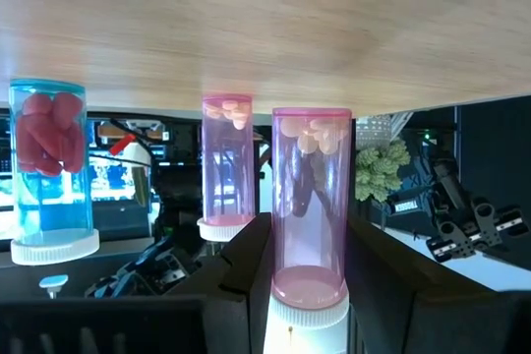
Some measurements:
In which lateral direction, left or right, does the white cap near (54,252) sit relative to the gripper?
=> left
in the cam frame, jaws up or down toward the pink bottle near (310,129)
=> up
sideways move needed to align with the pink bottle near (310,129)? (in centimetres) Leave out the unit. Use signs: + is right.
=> -0.3
